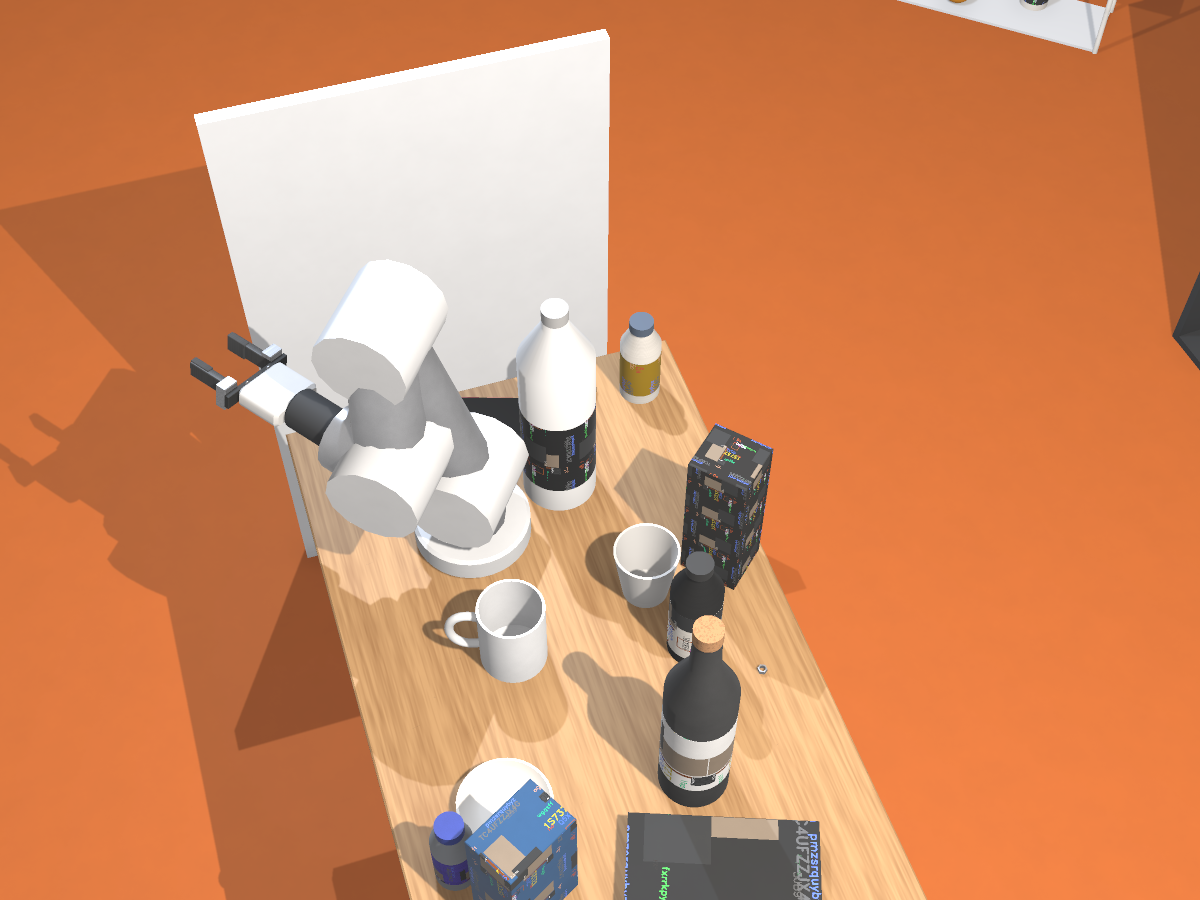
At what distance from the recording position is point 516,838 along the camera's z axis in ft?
4.97

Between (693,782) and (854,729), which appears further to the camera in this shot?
(854,729)

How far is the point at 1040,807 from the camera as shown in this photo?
2.41m

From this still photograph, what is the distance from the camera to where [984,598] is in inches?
103.74

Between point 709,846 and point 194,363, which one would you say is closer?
point 709,846

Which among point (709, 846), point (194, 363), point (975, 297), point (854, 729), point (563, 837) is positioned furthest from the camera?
point (975, 297)

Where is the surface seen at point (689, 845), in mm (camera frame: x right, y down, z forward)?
(91, 404, 1651)

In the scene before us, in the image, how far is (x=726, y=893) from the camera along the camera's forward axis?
162.0 centimetres

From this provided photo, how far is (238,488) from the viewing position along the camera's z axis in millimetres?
2765

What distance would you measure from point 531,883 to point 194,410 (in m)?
1.56

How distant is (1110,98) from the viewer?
11.078 feet

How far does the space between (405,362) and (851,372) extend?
57.14 inches

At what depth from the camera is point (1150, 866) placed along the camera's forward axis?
92.85 inches

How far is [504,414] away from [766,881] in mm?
679

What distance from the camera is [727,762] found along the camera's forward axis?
5.436 ft

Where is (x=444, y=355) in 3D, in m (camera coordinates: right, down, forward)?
(-0.230, -0.140, 2.396)

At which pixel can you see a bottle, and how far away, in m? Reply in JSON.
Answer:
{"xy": [450, 851], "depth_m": 1.583}

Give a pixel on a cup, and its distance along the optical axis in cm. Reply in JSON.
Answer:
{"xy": [646, 560], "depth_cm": 187.0}

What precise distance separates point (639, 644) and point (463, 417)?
32.8 cm
